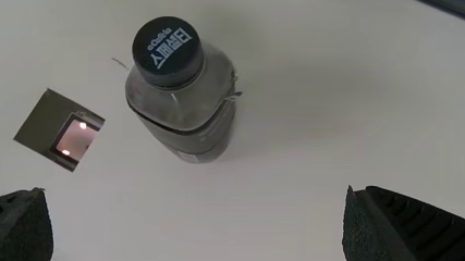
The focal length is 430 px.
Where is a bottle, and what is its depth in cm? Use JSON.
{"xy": [180, 83], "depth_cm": 25.0}
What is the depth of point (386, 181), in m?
0.385
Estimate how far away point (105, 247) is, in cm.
38.4
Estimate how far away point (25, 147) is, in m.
0.408
